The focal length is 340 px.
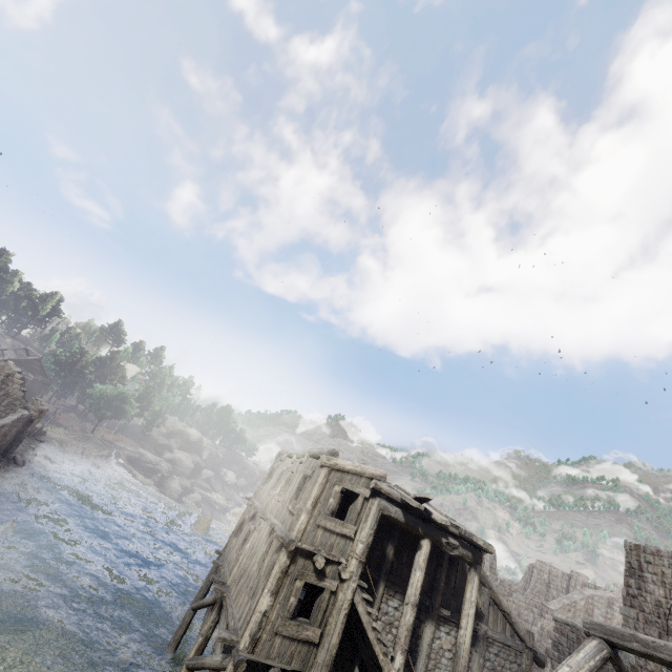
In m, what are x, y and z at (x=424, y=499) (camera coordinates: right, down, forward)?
(2.96, 5.45, 11.22)

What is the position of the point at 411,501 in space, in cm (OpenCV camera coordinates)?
(243, 536, 1089)

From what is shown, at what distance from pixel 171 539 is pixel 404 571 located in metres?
30.7

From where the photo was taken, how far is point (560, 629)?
19297 mm

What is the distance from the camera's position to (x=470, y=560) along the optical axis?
39.1ft

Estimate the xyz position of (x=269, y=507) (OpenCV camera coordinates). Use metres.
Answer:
(-2.87, 7.40, 14.48)

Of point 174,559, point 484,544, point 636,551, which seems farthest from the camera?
point 174,559

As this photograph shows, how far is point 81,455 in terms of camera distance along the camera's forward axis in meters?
46.9

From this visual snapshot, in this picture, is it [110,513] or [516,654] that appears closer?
[516,654]

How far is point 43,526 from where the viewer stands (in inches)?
918

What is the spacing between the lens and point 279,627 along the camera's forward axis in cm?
942

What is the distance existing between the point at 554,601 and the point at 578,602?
228 centimetres

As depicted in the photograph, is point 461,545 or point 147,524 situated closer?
point 461,545

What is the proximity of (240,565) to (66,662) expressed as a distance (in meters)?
7.77

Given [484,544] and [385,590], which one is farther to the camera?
[385,590]

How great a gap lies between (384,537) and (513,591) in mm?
33970

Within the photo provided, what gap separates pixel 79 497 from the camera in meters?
32.7

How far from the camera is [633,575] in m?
16.4

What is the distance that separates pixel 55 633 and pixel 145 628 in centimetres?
460

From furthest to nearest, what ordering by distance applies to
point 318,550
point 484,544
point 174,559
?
point 174,559
point 484,544
point 318,550

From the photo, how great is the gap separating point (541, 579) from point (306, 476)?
47096mm

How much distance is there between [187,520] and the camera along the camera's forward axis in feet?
141

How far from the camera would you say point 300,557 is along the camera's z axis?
33.8ft
